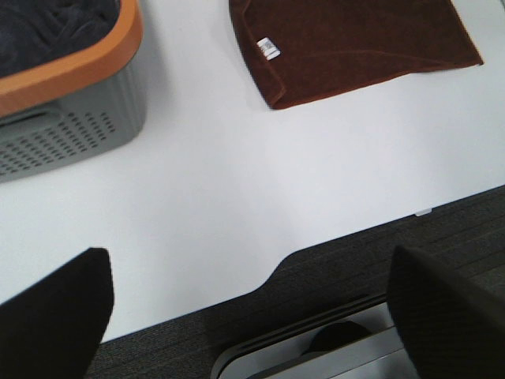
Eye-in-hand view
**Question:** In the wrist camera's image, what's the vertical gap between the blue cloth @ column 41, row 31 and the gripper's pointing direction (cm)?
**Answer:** Up: 6.6 centimetres

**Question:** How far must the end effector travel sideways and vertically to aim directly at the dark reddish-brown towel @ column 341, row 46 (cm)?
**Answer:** Right: 11.9 centimetres, up: 4.5 centimetres

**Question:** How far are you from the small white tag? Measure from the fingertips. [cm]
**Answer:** ~39.6 centimetres

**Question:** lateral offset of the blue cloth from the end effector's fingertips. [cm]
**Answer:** Left: 17.6 centimetres

